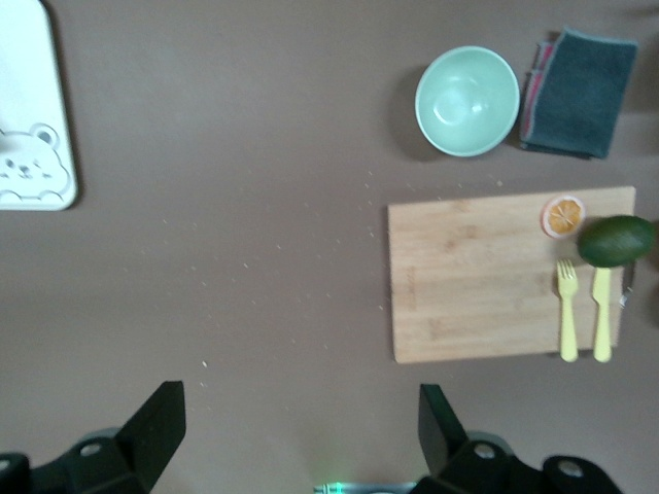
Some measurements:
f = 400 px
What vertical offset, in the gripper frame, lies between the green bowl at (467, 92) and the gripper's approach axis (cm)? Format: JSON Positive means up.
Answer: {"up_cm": 21.4}
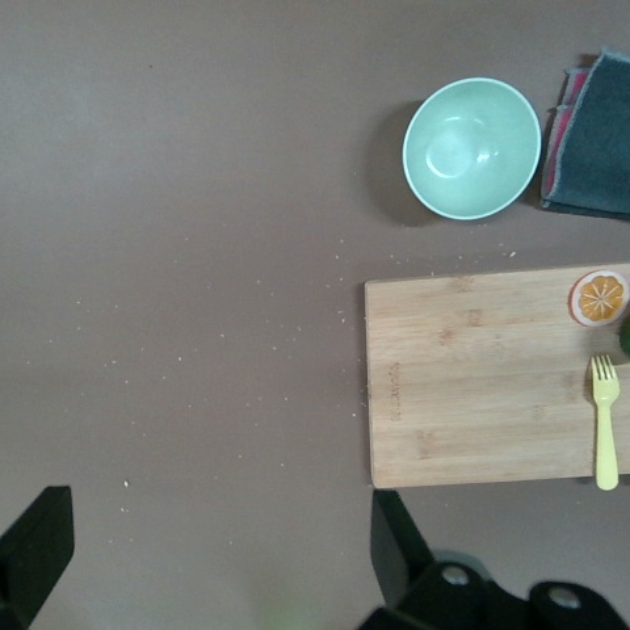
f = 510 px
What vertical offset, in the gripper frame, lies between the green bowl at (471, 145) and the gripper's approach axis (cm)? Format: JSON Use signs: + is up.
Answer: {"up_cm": 18.5}
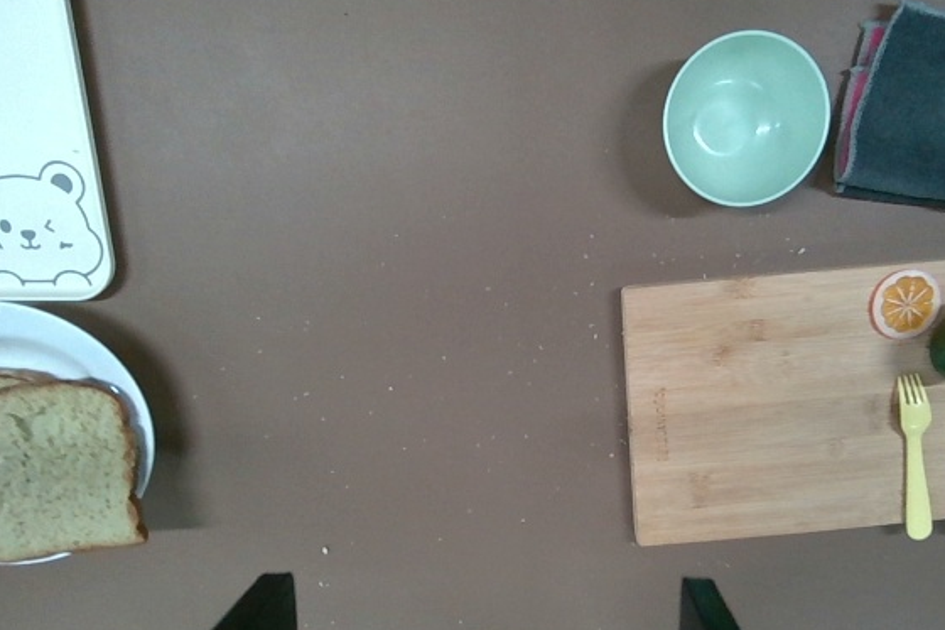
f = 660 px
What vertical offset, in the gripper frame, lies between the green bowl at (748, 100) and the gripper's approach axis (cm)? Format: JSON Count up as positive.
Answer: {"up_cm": 21.4}
